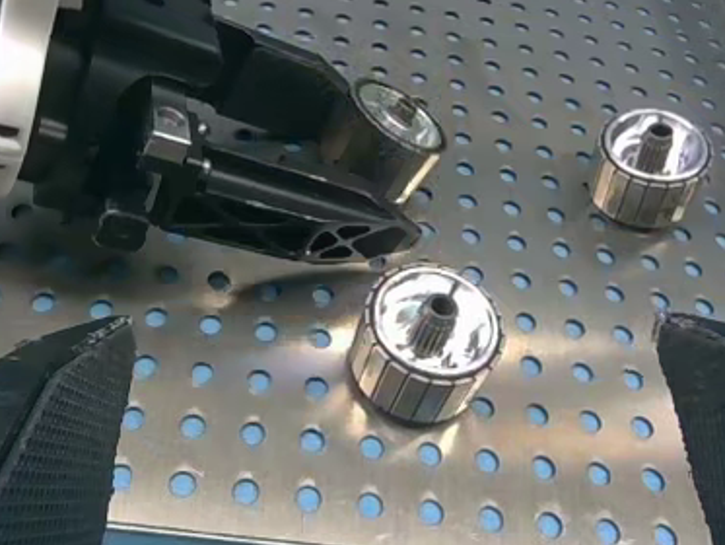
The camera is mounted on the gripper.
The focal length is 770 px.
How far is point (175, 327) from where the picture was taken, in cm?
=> 20.7 centimetres
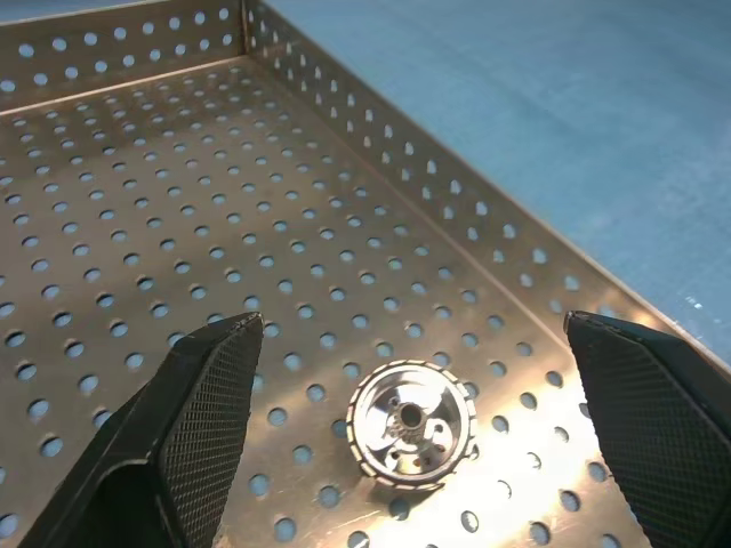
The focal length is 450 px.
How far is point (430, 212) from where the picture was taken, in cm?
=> 23.7 centimetres
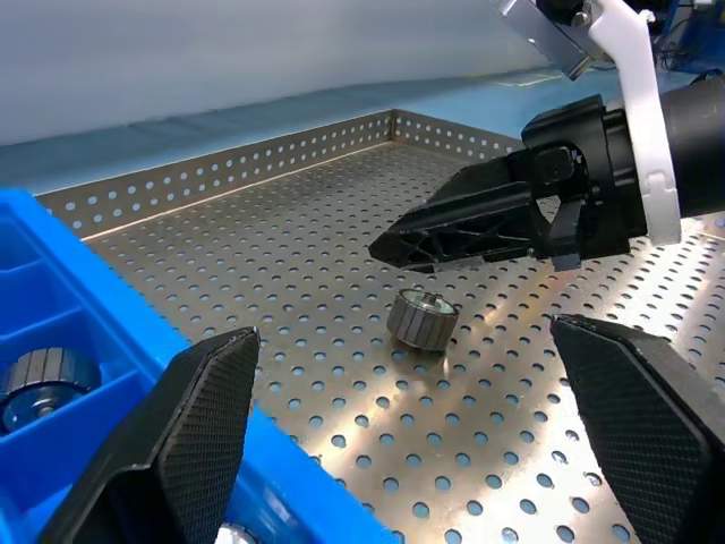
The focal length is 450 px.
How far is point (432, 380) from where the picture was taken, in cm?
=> 22.6 centimetres
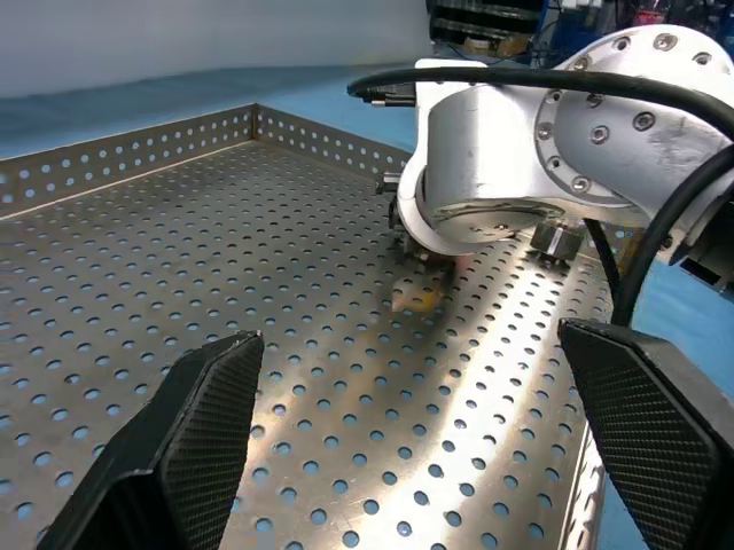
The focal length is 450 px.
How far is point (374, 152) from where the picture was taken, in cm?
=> 42.3 centimetres
